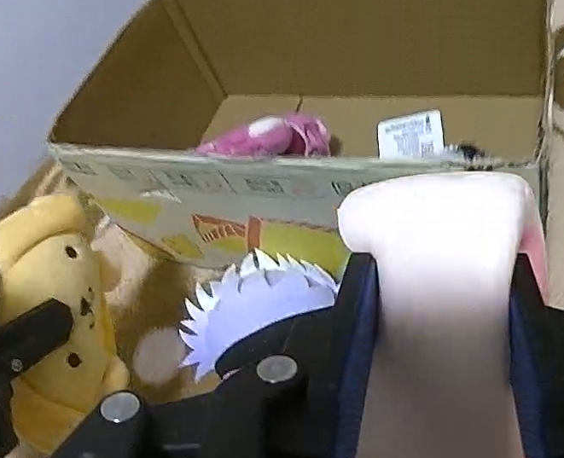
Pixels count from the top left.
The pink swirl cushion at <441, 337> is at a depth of 10 cm.
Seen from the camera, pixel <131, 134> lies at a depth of 32 cm.
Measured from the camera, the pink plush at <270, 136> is 27 cm away.
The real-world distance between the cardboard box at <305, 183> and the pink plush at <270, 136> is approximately 8 cm.
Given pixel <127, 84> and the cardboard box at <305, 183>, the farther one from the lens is pixel <127, 84>.
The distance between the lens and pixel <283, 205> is 21 cm.
